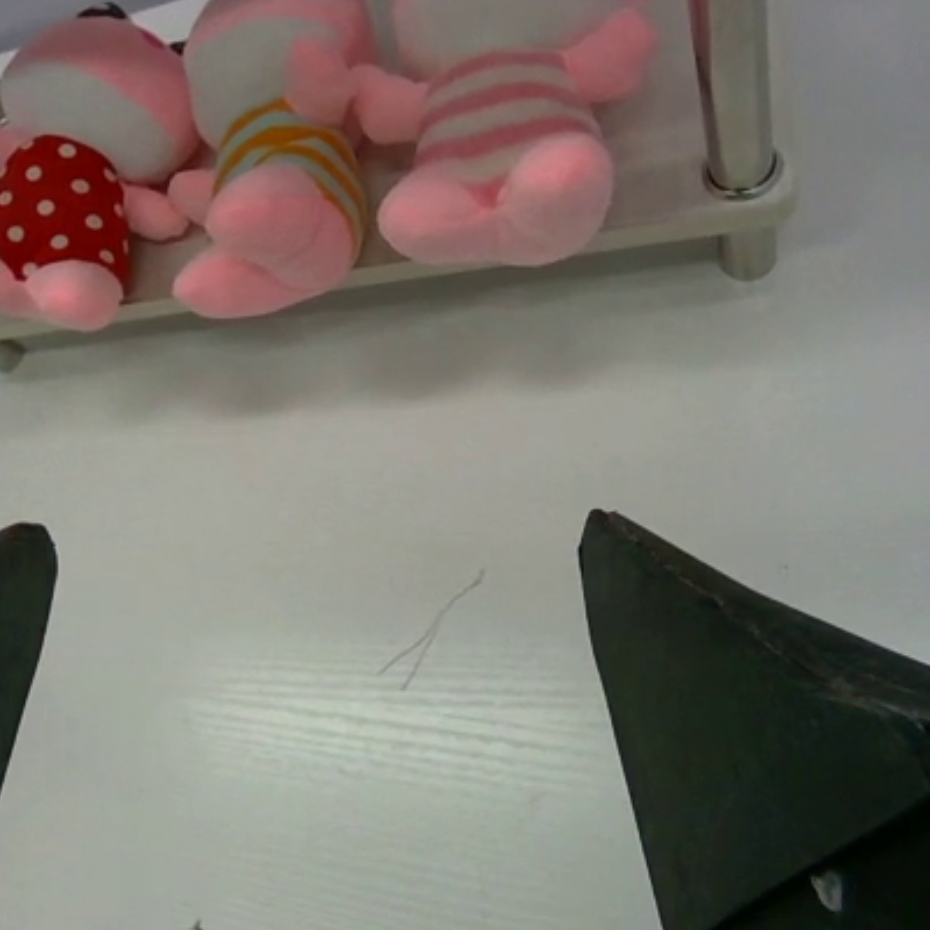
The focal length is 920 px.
1. From the camera, how far is the pink-striped shirt near x=494, y=105?
A: 14.1 in
B: 29.8 in
C: 6.7 in
A
2. What is the fingertip distance to the red dotted outfit near x=54, y=205?
A: 7.2 in
B: 14.2 in
C: 28.1 in
B
3. How far must I translate sideways so my jaws align with the pink-striped shirt near x=494, y=105?
A: 2.5 in to the right
B: 2.5 in to the left
A
